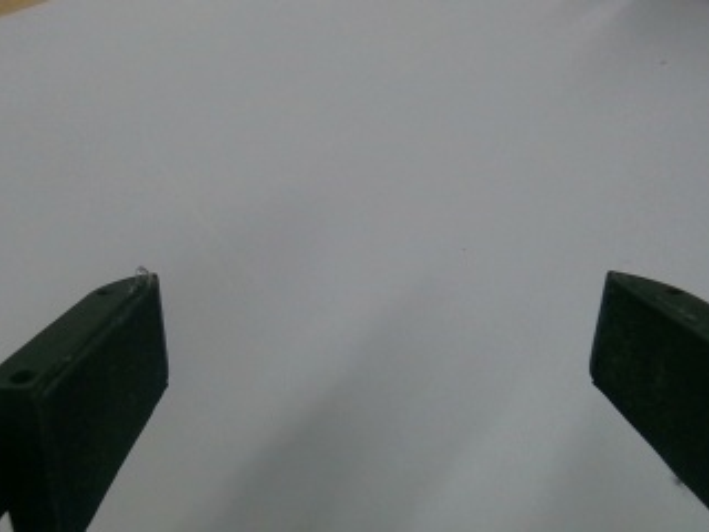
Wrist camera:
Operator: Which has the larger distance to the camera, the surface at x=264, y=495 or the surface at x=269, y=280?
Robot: surface at x=269, y=280
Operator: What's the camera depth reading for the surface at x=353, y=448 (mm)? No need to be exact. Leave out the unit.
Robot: 148
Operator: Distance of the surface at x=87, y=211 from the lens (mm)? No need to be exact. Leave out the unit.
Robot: 204
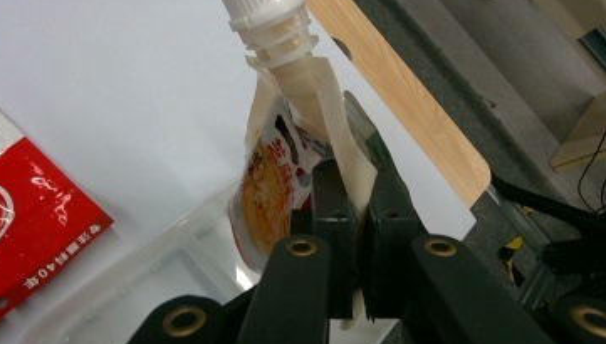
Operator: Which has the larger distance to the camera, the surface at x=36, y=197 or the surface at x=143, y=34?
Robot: surface at x=143, y=34
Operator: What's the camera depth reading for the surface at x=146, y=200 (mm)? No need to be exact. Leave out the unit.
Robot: 299
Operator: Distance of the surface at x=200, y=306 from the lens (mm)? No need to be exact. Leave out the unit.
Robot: 59
